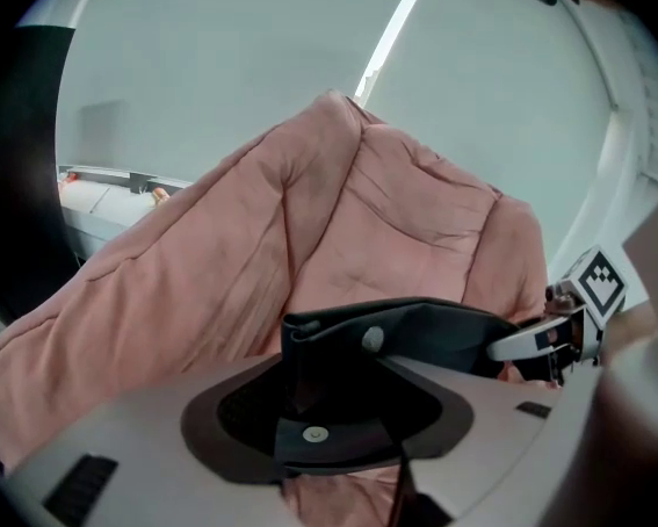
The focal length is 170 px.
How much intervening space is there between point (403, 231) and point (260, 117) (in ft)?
1.76

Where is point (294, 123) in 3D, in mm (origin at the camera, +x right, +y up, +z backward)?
(-59, 240, -254)

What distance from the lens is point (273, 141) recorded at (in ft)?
0.76

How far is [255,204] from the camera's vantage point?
206mm

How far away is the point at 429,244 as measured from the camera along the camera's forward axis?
1.229 ft

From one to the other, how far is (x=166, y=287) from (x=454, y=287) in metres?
0.47

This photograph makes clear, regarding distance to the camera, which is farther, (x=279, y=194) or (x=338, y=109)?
(x=338, y=109)

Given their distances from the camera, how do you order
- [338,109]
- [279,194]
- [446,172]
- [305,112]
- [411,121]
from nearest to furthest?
1. [279,194]
2. [305,112]
3. [338,109]
4. [446,172]
5. [411,121]

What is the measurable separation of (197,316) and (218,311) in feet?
0.07

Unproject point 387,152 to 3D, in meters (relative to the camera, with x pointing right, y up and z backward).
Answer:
(0.122, 0.236, -0.329)

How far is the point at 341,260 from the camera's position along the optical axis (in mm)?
342

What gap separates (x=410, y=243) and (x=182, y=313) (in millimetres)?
406

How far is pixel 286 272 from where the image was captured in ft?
0.89

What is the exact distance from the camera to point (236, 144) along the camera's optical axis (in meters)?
0.47

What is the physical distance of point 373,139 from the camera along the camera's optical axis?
0.33 m

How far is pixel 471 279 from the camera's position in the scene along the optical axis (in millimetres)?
332

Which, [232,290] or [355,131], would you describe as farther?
[355,131]
